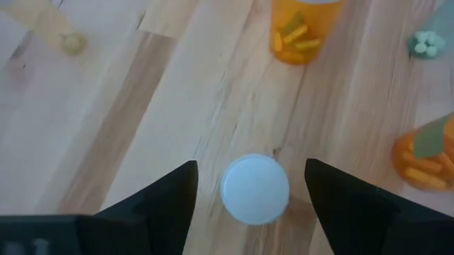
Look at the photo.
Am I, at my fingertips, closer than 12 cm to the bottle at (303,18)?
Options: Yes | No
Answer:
Yes
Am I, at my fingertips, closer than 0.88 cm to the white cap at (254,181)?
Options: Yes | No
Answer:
No
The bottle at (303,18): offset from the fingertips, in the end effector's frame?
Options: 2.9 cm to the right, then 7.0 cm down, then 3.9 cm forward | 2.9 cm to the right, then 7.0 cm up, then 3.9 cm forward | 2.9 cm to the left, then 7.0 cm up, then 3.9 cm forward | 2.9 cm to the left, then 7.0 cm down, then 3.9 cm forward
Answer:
2.9 cm to the right, then 7.0 cm up, then 3.9 cm forward
